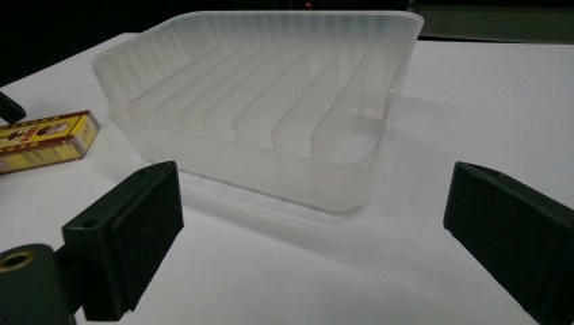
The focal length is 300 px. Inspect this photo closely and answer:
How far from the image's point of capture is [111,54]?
0.795 ft

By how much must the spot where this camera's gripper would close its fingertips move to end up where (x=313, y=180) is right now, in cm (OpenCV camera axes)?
(0.8, 0.5, 6.7)

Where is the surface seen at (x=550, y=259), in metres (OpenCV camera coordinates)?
(0.056, 0.021, 0.062)

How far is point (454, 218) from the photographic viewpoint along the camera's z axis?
3.59 inches

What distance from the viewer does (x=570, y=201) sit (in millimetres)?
190

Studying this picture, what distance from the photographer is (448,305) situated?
152mm

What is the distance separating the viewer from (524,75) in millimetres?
309

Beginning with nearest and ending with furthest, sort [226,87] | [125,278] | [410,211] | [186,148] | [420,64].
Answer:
[125,278], [410,211], [186,148], [226,87], [420,64]

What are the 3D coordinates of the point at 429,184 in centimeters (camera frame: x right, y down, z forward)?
(10.4, 1.6, 21.3)

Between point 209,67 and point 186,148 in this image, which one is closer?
point 186,148

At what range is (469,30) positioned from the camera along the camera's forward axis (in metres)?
1.423

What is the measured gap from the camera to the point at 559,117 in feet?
0.827

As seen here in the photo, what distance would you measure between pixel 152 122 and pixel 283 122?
0.394 feet

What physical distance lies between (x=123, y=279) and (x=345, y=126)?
0.195 metres

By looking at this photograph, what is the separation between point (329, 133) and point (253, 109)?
0.179 feet

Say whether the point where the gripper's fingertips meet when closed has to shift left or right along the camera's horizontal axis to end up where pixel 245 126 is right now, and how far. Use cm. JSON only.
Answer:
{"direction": "left", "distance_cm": 3.6}

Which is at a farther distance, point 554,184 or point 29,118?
point 29,118

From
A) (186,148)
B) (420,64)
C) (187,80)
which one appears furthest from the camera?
(420,64)

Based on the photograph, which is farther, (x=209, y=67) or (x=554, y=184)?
(x=209, y=67)

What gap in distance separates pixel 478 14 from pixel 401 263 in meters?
1.642

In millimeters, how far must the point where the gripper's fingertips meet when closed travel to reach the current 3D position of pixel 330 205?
84

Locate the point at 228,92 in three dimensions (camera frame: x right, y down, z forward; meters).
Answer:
(-0.043, -0.052, 0.219)

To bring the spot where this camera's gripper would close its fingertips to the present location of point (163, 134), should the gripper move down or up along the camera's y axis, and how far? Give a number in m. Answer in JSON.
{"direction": "up", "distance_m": 0.027}

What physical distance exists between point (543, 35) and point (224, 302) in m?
1.781

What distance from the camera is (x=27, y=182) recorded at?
27.3 centimetres

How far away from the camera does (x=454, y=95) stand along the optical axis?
11.64 inches

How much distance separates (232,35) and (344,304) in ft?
0.849
